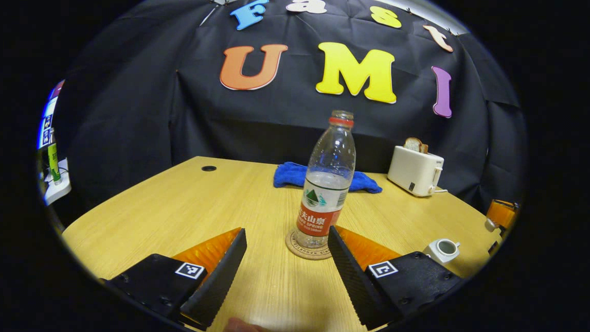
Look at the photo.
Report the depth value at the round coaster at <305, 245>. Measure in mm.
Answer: 212 mm.
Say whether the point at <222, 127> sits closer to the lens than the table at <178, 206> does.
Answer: No.
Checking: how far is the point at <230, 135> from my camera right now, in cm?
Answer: 59.4 cm.
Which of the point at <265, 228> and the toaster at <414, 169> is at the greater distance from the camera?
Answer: The toaster at <414, 169>.
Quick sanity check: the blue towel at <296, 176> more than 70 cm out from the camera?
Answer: No.
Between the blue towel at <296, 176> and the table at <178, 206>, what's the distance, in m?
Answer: 0.337 m.
